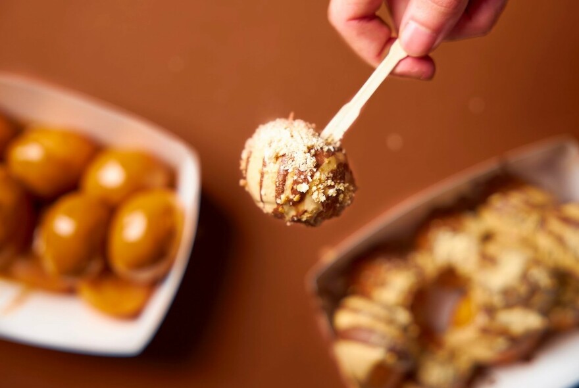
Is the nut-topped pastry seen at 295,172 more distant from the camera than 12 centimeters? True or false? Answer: true
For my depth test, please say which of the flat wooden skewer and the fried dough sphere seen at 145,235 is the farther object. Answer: the fried dough sphere
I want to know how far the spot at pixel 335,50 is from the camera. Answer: 37.2 centimeters
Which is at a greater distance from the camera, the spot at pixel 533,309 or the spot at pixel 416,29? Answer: the spot at pixel 533,309
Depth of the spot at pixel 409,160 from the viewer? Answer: 38.4 centimeters
